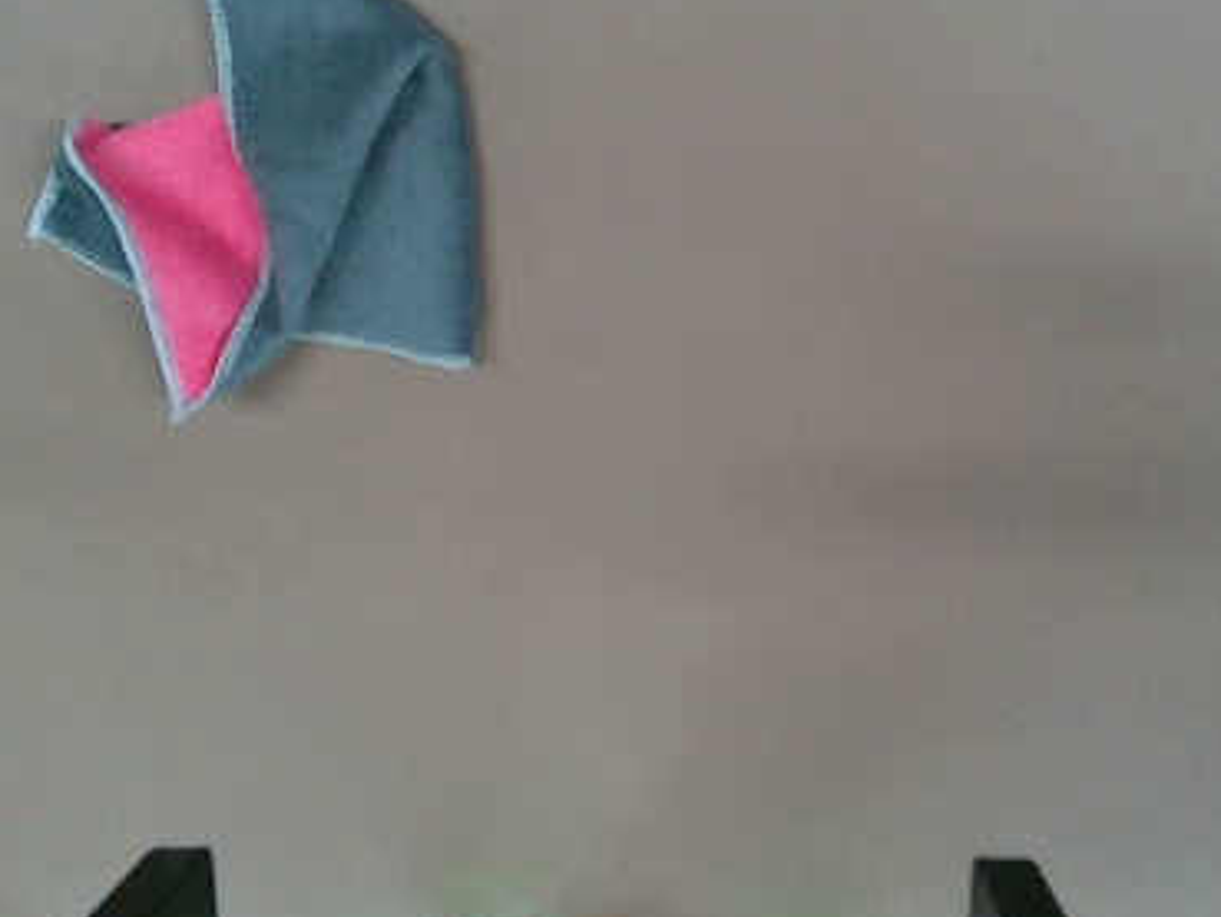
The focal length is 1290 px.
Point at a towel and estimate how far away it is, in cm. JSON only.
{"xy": [289, 210], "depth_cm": 54.9}
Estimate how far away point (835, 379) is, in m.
0.60
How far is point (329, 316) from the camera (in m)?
0.58
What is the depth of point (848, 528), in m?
0.63
